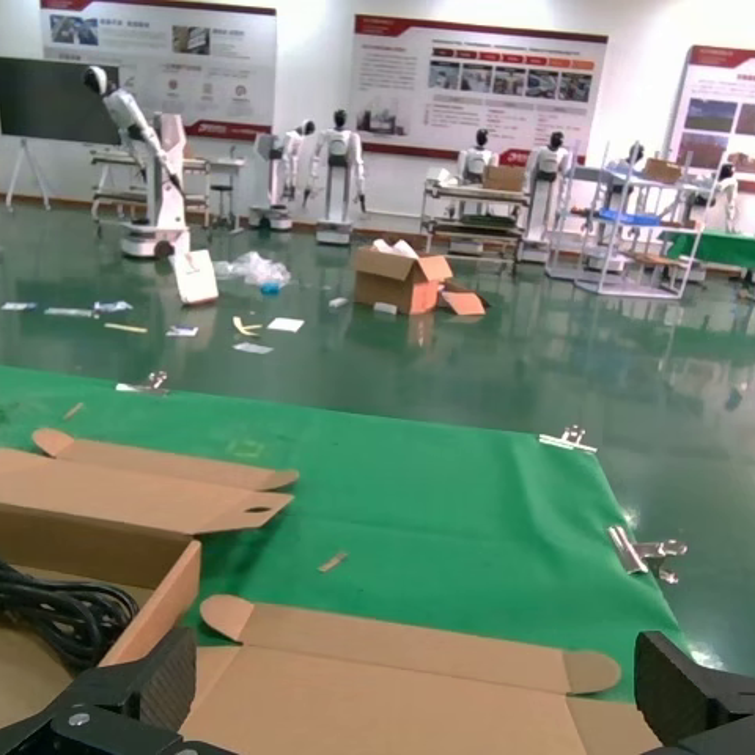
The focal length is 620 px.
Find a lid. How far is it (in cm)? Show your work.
Pixel: (55, 444)
Edges: (35, 440), (289, 484)
Apparent span = sqrt((289 - 35)^2 + (484 - 440)^2) = 258 px
Physical span: about 29.1 cm
Distance from the camera = focal length * physical span / apparent span = 620 * 29.1 / 258 = 69.9 cm
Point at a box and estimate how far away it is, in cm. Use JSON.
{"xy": [315, 683], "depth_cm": 40.2}
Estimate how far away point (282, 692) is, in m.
0.389
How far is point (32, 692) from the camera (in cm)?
37.9
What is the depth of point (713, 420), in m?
3.059
